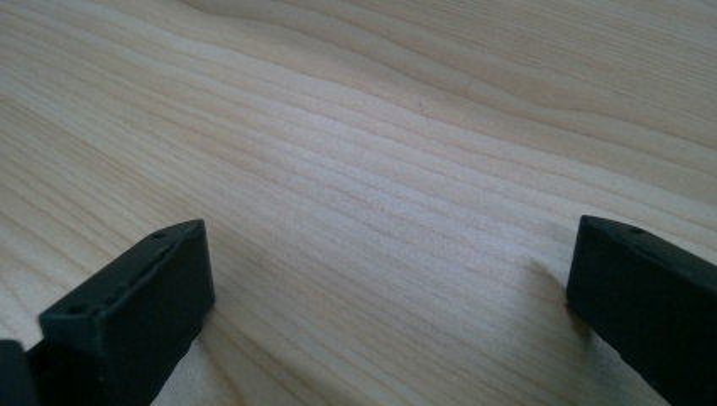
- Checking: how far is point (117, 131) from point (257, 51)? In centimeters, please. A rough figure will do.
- 6cm
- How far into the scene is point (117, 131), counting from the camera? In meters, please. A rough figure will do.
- 0.12m
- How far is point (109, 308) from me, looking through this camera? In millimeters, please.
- 52mm
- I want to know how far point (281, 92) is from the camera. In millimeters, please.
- 129mm
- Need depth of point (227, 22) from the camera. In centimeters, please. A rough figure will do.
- 15cm
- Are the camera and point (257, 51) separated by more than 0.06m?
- Yes
